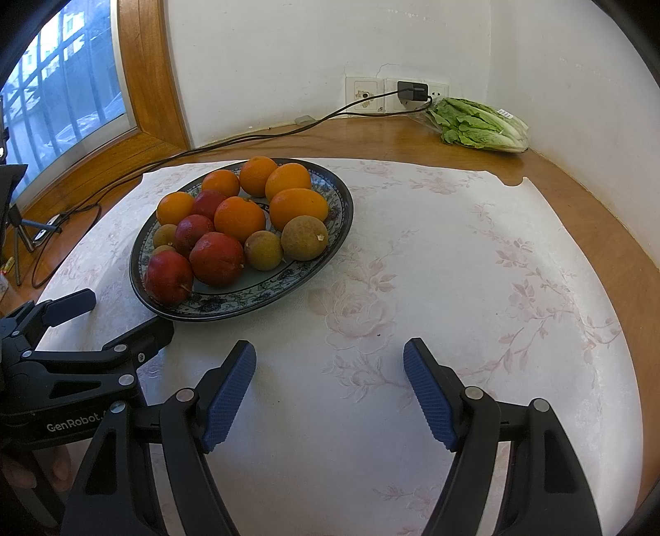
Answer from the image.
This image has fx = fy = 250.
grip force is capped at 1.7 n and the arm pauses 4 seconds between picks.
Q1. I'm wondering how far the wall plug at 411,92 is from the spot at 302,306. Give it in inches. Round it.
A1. roughly 20 in

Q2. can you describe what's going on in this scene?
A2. a plate of mixed fruit sits on a pale floral table covering, with a leafy green vegetable near the wall behind it. black cables run along the back to a wall outlet, and there's a window on the left. black gripper jaws with blue pads reach in from the bottom.

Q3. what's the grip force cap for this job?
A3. the grip force is capped at 1.7 n.

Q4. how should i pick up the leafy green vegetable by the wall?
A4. grip it gently around the thicker pale stem end so the leaves don't get crushed or torn.

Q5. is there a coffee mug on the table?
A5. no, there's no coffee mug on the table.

